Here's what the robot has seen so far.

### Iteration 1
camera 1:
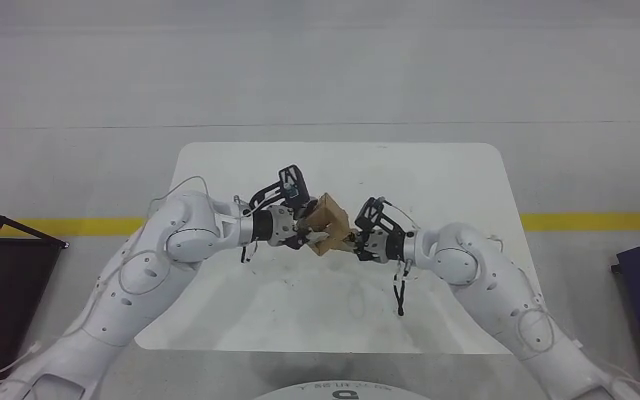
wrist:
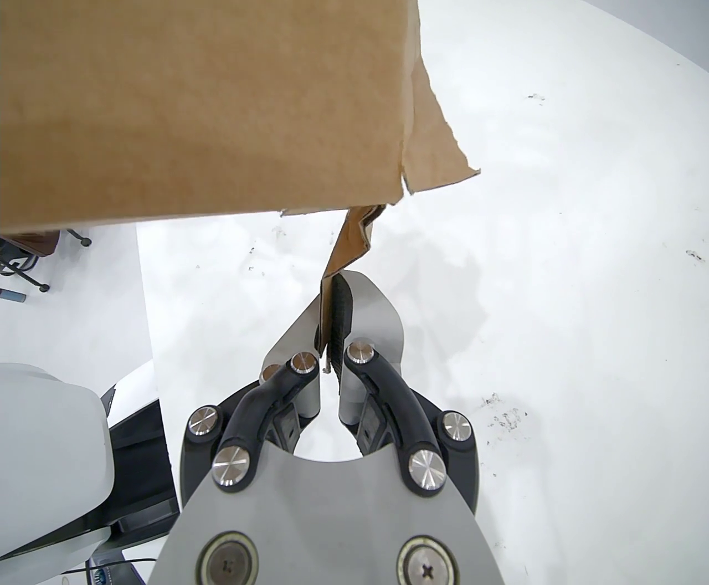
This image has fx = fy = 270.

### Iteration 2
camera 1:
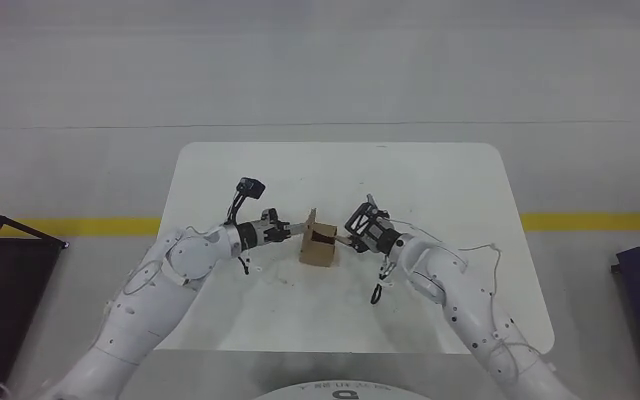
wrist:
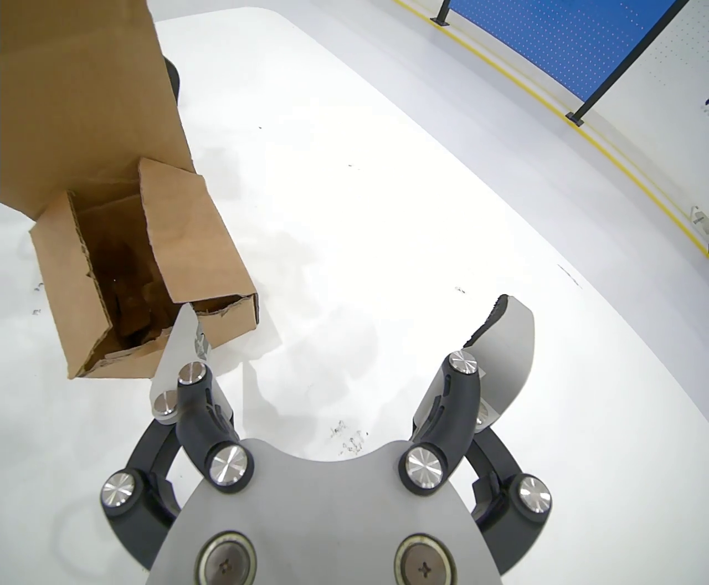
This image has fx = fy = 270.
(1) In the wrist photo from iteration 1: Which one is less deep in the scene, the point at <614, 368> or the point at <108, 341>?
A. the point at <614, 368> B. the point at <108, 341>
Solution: A
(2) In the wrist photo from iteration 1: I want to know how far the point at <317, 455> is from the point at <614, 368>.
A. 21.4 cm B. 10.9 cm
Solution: A
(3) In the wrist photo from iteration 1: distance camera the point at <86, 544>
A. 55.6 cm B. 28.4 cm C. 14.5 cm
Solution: B
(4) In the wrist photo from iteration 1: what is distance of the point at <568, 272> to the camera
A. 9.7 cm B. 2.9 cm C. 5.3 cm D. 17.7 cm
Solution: D
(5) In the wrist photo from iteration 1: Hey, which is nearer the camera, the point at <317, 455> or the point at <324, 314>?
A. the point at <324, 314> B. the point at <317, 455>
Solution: A
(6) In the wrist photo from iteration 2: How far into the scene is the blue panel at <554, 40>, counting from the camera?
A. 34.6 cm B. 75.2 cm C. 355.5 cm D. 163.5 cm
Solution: D
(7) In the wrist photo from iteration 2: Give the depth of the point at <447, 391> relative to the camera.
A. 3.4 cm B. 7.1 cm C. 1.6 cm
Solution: B
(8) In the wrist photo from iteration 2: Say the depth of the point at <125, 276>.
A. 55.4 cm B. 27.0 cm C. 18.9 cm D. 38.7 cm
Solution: C
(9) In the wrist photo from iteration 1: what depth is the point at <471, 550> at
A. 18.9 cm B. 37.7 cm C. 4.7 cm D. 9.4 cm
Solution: C
